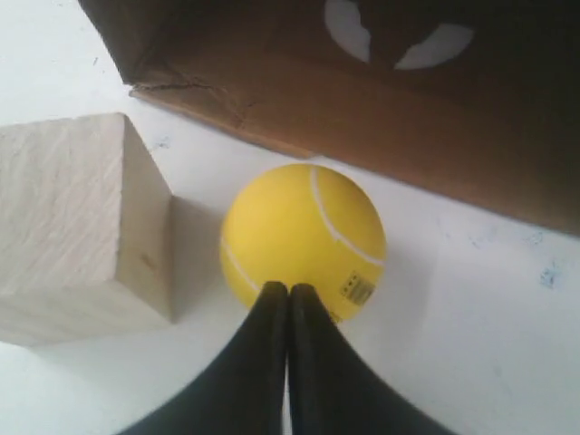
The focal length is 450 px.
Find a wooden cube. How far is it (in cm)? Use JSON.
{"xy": [85, 195], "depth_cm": 14.0}
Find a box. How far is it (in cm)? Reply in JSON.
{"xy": [301, 77], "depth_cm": 23.9}
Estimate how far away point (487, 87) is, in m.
0.232
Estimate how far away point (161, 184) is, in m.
0.191
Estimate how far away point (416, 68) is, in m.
0.240
